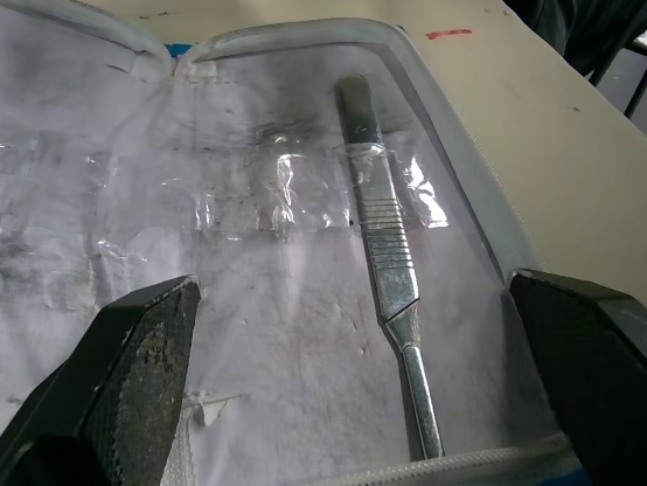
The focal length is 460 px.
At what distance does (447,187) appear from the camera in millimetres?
120

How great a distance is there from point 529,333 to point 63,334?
9.1cm

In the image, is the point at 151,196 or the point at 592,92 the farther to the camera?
the point at 592,92

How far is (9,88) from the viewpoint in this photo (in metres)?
0.127

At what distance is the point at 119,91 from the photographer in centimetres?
13.7

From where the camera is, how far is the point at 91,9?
14.2 centimetres

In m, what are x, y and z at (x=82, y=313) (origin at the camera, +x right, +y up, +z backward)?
(-0.051, -0.015, -0.096)

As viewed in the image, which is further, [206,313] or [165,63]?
[165,63]

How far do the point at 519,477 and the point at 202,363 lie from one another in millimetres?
61

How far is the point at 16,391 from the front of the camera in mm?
84

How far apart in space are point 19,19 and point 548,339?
0.165 m

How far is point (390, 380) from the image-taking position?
9.1 cm

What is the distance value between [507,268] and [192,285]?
0.068 m

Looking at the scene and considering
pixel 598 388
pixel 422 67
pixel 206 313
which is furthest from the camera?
pixel 422 67

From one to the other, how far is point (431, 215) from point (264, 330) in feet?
0.162

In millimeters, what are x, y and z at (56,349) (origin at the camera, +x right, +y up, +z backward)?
(-53, -21, -90)

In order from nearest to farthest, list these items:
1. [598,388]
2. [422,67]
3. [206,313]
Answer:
1. [598,388]
2. [206,313]
3. [422,67]

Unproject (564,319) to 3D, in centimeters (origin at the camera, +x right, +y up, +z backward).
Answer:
(4.1, -1.3, -8.0)

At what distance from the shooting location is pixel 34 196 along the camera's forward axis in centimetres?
10.9

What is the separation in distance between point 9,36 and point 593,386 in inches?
6.62

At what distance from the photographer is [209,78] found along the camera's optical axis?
0.481 ft

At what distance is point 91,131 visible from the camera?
0.413 feet

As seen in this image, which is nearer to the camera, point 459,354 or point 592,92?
point 459,354
